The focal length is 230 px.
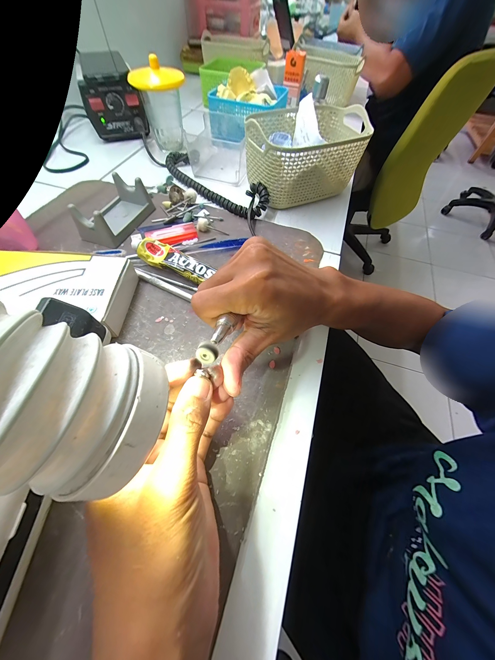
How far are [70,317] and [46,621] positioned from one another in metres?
0.178

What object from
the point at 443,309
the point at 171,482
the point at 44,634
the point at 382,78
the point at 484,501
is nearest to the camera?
the point at 171,482

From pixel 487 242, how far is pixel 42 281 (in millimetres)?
2264

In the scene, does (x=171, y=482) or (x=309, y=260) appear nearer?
(x=171, y=482)

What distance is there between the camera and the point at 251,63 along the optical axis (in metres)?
0.566

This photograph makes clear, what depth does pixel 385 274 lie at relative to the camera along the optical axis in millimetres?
1363

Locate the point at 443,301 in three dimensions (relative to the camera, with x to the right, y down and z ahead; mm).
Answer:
(1249, -181, 1470)

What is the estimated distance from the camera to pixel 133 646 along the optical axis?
0.083 meters

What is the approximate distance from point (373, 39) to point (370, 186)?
0.454m

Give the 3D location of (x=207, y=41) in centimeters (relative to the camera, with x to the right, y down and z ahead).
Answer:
(-10.0, -72.2, 57.7)

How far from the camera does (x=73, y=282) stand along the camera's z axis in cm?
22.0

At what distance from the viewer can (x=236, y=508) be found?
6.32 inches

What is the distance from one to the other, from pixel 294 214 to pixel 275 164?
0.075 meters

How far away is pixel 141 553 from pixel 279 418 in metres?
0.125

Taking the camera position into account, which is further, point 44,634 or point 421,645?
point 421,645

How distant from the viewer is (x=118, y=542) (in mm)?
100

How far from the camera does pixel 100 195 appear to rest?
0.352 metres

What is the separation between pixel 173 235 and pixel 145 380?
0.828 feet

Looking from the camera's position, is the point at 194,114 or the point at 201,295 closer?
the point at 201,295

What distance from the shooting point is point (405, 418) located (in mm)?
455

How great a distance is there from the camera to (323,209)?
365mm

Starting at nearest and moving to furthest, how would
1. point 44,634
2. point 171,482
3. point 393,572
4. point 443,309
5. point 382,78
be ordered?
point 171,482, point 44,634, point 393,572, point 443,309, point 382,78

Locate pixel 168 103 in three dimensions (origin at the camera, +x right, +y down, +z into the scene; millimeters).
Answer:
(-132, -377, 384)
